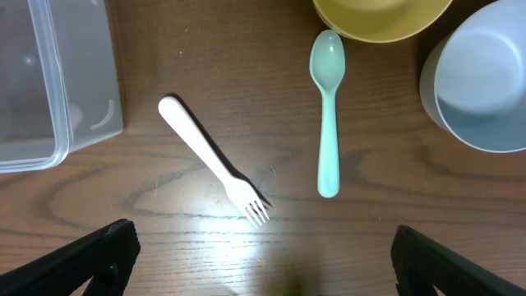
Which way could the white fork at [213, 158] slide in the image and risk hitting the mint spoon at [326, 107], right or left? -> Right.
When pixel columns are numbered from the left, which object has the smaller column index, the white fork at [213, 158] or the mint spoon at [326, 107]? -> The white fork.
